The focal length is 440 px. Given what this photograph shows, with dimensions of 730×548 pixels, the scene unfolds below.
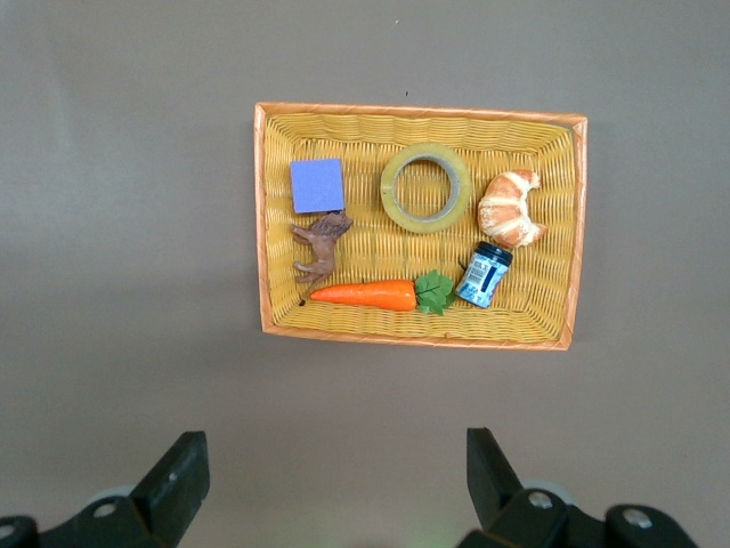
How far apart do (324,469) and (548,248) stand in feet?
1.478

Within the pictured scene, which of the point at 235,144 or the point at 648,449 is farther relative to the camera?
the point at 648,449

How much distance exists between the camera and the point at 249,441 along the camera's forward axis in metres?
0.654

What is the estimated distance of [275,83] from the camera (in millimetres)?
576

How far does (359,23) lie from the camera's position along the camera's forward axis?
562 millimetres

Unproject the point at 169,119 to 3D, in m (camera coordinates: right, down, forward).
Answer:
(-0.266, -0.210, 0.588)

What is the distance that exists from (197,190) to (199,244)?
0.246ft

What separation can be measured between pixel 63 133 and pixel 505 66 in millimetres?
598

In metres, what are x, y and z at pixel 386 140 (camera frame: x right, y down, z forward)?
(0.024, -0.174, 0.570)

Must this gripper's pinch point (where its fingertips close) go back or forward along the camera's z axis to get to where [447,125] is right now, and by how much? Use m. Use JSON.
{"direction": "forward", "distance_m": 0.365}

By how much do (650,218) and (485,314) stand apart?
0.255 m

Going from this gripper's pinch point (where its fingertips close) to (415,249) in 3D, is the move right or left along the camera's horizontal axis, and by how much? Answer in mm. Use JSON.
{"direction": "right", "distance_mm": 76}

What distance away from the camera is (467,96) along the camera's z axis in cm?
57.1

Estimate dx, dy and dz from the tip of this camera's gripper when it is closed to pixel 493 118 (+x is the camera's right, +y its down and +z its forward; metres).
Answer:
(0.158, -0.244, 0.350)

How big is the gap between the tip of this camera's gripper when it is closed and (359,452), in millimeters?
526

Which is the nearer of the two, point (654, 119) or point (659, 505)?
point (654, 119)

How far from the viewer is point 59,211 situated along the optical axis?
0.613 metres

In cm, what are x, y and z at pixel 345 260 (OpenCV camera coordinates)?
(-3.1, -2.0, 60.7)

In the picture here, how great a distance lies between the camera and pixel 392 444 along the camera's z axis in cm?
64.6

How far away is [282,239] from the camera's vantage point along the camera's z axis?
0.571 metres

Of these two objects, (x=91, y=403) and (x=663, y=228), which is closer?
(x=663, y=228)

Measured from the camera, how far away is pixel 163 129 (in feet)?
1.937

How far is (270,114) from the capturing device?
0.522 m

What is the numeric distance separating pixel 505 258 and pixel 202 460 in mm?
481

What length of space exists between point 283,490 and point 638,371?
0.546 meters
